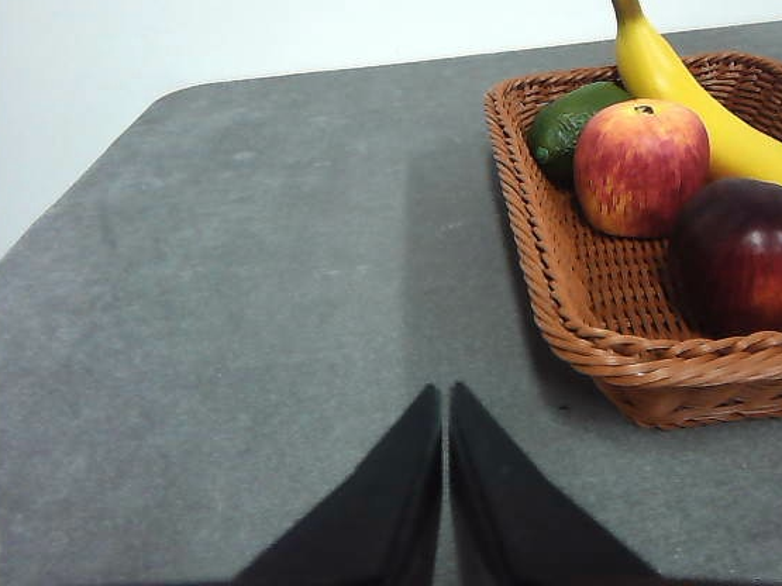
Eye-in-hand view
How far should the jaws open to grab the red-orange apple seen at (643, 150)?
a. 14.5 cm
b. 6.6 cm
b
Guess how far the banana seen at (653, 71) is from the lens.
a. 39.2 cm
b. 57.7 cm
a
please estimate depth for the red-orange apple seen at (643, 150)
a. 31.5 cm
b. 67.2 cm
a
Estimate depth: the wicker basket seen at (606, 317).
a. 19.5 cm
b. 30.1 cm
b
